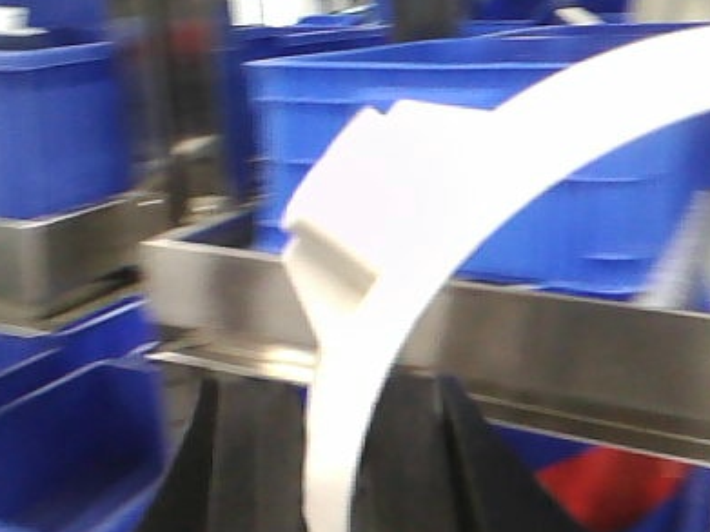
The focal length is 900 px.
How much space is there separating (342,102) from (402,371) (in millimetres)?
223

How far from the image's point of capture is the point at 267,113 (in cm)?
74.2

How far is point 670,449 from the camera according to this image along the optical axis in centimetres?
61.3

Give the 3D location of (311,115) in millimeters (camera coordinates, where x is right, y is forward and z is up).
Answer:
(-36, 744, 126)

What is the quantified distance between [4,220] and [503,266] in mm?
466

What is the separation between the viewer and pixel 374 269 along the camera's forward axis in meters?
0.125

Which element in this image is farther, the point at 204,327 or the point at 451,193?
the point at 204,327

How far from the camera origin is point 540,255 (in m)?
0.654

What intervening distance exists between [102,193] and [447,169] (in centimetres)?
84.7

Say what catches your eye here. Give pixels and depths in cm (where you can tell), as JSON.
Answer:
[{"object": "PVC pipe", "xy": [331, 322]}, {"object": "shelf", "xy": [690, 376], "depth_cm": 60.4}]

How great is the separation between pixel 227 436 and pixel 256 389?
0.011 m

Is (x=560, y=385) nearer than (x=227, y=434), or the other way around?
(x=227, y=434)

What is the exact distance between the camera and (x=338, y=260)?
14.4cm

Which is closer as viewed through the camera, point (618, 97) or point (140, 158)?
point (618, 97)

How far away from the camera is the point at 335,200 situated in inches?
6.02

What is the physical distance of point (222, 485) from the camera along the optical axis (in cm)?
9.3

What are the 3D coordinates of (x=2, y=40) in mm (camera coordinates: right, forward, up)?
(-330, 827, 211)

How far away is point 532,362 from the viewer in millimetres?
655
